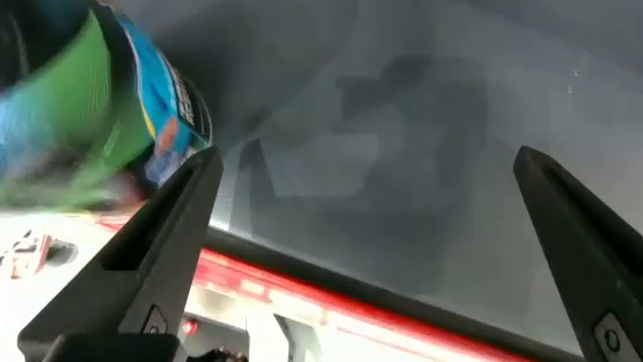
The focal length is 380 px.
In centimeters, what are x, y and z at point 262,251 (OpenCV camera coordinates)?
(-2.4, 2.9, 15.8)

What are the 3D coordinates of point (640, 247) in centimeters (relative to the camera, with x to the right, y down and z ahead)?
(7.1, 1.5, 8.2)

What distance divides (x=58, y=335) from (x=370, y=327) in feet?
0.389

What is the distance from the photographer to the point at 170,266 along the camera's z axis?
92 mm

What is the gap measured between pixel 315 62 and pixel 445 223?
0.091 m

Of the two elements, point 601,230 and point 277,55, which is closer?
point 601,230

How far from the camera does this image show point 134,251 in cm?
8.9

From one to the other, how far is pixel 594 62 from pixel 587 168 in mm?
54

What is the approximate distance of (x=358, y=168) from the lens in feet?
0.539

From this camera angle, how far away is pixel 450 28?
17.7 cm

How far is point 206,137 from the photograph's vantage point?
0.512ft

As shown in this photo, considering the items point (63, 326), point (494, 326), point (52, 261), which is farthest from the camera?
point (52, 261)

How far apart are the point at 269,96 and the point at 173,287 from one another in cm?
9.6

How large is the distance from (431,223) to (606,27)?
136mm

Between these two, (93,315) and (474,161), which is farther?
(474,161)

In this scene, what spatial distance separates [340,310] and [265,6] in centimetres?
13.7

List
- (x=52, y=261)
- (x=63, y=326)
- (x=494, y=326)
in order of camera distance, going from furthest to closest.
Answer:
(x=52, y=261)
(x=494, y=326)
(x=63, y=326)

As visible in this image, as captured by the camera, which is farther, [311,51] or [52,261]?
[52,261]

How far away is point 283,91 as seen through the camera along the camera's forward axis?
0.167 metres

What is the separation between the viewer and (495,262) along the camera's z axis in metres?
0.163

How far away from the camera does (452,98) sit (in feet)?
0.564

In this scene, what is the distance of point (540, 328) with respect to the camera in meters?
0.161

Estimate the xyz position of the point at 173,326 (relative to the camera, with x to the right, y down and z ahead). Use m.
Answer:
(-0.035, 0.035, 0.094)
